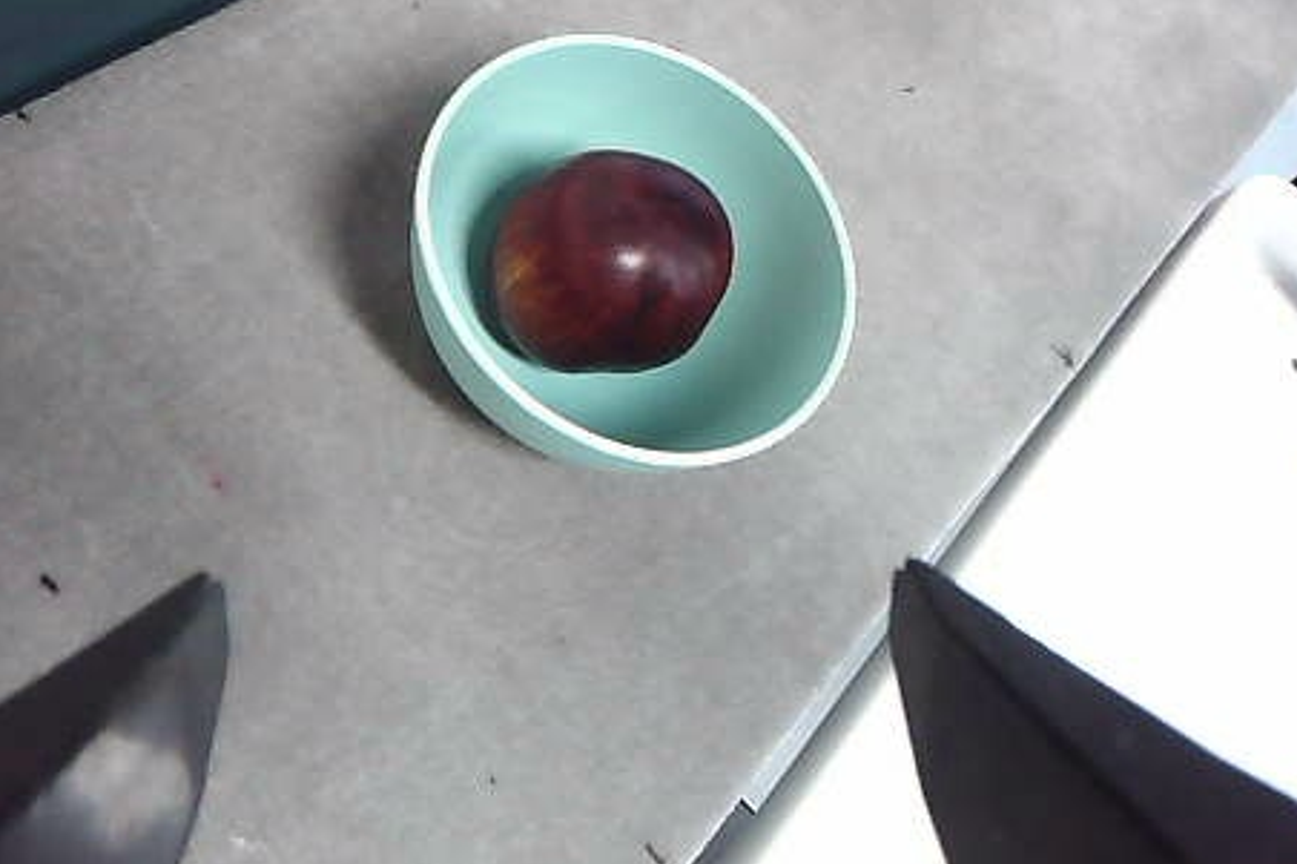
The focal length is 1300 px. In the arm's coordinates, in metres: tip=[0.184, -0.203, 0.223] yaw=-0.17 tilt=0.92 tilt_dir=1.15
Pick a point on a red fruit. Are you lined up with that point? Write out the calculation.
Red fruit: at (615, 248)
Spot straight below the gripper: (284, 860)
Error right in the picture ≈ 0.059 m
Error up in the picture ≈ 0.135 m
Picture right, in the arm's axes = (cos(yaw), sin(yaw)) = (cos(-0.17), sin(-0.17)) = (0.986, -0.169)
Picture up, in the arm's axes = (-sin(yaw), cos(yaw)) = (0.169, 0.986)
Move = error right · picture right + error up · picture up = 0.059 · (0.986, -0.169) + 0.135 · (0.169, 0.986) = (0.081, 0.123) m
Target = tip + move = (0.184, -0.203) + (0.081, 0.123) = (0.265, -0.080) m
Length of the move = √(0.081² + 0.123²) = 0.147 m
Lined up (within 0.02 m)? 0.147 ≥ 0.02, so no
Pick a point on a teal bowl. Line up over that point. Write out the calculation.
Teal bowl: at (563, 96)
Spot straight below the gripper: (284, 860)
Error right in the picture ≈ 0.051 m
Error up in the picture ≈ 0.197 m
Picture right, in the arm's axes = (cos(yaw), sin(yaw)) = (cos(-0.17), sin(-0.17)) = (0.986, -0.169)
Picture up, in the arm's axes = (-sin(yaw), cos(yaw)) = (0.169, 0.986)
Move = error right · picture right + error up · picture up = 0.051 · (0.986, -0.169) + 0.197 · (0.169, 0.986) = (0.084, 0.186) m
Target = tip + move = (0.184, -0.203) + (0.084, 0.186) = (0.268, -0.017) m
Length of the move = √(0.084² + 0.186²) = 0.204 m
Lined up to begin with (within 0.02 m)? 0.204 ≥ 0.02, so no
